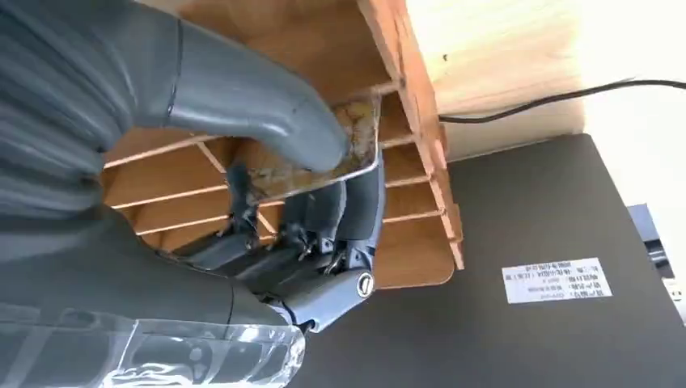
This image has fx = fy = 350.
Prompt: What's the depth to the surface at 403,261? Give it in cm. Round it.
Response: 28 centimeters, roughly.

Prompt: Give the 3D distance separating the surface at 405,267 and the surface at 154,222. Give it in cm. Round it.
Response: About 20 centimeters.

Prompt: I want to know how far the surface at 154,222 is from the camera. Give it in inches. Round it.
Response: Estimated at 10 inches.

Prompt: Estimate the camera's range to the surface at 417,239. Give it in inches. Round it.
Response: About 11 inches.

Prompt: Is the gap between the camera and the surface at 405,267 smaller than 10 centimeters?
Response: No

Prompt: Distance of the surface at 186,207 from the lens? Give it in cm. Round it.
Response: About 26 centimeters from the camera.

